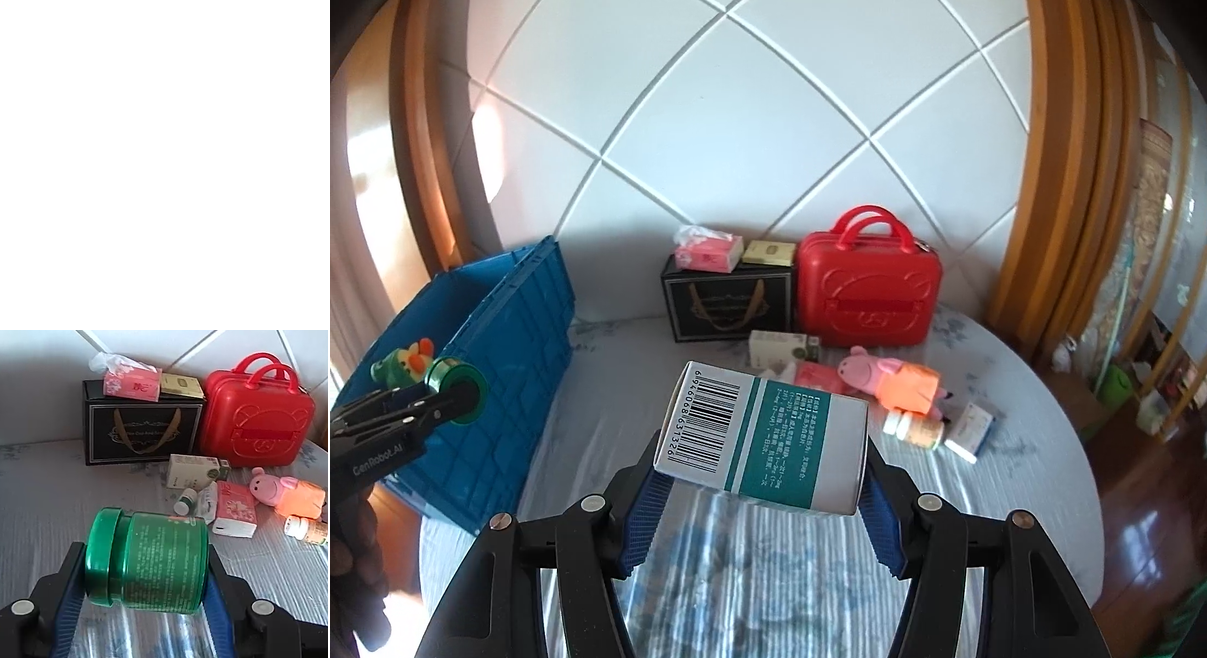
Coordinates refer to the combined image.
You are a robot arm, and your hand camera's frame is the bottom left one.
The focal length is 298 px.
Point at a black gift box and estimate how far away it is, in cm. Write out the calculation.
Position in the image: (140, 433)
Endpoints: (83, 423), (199, 420)
Apparent size = √((199 − 83)² + (423 − 420)²) = 116 px
Real size ≈ 27.5 cm
Distance from the camera = focal length × real size ÷ apparent size = 298 × 27.5 ÷ 116 = 70.6 cm
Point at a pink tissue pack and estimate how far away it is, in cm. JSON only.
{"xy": [237, 510], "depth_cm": 59.2}
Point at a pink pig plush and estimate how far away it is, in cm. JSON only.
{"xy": [286, 492], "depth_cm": 61.2}
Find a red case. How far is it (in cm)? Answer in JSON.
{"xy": [257, 423], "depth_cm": 66.9}
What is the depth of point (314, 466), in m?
0.83
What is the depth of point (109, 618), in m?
0.45
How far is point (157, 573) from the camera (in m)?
0.10
